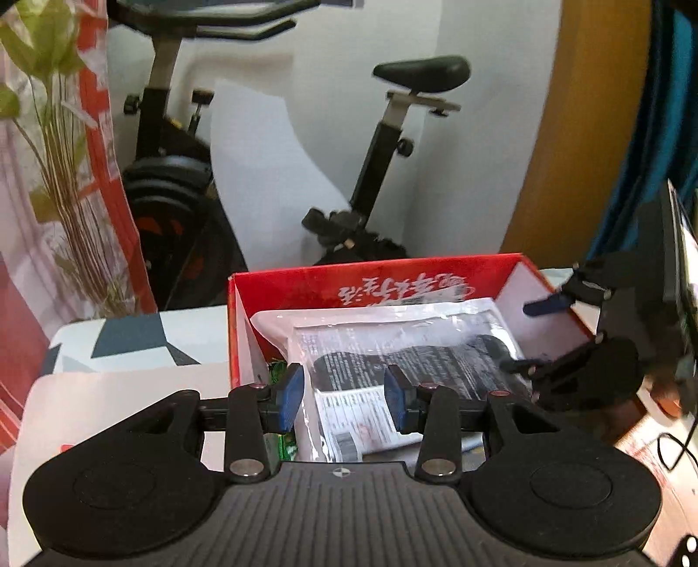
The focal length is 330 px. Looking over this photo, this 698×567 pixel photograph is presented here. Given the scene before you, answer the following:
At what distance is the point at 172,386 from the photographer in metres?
0.307

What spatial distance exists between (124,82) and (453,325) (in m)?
0.897

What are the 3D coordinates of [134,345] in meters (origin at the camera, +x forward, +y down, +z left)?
(0.342, 0.063, 0.260)

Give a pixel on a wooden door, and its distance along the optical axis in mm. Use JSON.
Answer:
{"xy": [589, 131], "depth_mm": 498}

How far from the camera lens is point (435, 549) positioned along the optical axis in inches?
1.50

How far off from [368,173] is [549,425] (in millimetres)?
829

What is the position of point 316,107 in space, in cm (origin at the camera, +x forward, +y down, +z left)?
(91.3, -59.1, 8.8)

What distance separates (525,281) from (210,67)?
0.992m

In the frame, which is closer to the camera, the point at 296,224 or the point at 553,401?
the point at 553,401

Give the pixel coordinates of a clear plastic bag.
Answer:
(415, 349)

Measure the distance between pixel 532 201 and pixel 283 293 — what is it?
0.622 meters

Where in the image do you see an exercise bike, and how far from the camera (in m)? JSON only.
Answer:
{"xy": [374, 171], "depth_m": 0.814}

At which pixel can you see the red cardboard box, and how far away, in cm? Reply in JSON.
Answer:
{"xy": [371, 273], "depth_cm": 28.6}

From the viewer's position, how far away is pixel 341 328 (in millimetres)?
274

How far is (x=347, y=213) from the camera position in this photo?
2.410ft

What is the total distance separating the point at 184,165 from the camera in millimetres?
663

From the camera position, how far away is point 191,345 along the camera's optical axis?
35.5 cm

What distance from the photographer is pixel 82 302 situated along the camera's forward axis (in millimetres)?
413

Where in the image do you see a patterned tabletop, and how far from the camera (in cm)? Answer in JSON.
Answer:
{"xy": [131, 340], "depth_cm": 34.5}

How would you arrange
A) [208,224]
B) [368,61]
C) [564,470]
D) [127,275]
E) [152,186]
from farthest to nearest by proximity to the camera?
[368,61], [208,224], [152,186], [127,275], [564,470]

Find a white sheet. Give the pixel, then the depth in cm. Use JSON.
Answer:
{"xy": [109, 393], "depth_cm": 28.2}

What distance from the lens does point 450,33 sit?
0.746 meters

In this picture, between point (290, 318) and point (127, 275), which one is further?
point (127, 275)
